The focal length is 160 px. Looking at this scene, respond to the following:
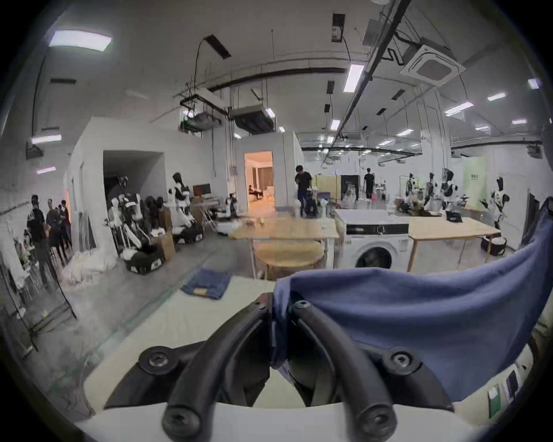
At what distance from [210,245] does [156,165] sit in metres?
3.079

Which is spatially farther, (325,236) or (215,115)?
(215,115)

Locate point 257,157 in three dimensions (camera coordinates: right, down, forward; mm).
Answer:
(-802, -2605, 6289)

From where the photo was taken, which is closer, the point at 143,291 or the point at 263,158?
the point at 143,291

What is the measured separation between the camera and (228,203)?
138.63 inches

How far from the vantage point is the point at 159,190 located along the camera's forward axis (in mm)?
3925

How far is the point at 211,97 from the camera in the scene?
9.664ft

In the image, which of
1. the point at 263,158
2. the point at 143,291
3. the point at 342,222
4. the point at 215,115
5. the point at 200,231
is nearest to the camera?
the point at 342,222

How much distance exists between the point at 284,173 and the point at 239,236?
496.9 centimetres

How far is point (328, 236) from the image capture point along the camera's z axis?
50.09 inches

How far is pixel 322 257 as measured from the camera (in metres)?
1.561

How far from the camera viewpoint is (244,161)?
609.2 cm

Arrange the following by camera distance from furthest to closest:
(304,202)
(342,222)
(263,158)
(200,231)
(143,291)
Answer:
(263,158) → (200,231) → (304,202) → (143,291) → (342,222)

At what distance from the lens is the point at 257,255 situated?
1.683m

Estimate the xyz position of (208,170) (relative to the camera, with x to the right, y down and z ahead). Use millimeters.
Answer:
(-2535, -1890, 5587)

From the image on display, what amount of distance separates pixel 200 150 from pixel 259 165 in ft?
7.792

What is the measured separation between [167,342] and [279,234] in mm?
1133

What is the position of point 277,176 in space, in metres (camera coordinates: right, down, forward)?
(0.024, -1.706, 6.021)

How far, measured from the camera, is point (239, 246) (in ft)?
10.263

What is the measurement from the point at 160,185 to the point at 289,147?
14.999 feet

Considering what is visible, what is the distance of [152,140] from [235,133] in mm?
3429

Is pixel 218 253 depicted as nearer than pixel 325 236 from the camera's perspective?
No

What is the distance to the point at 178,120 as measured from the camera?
426.6 centimetres
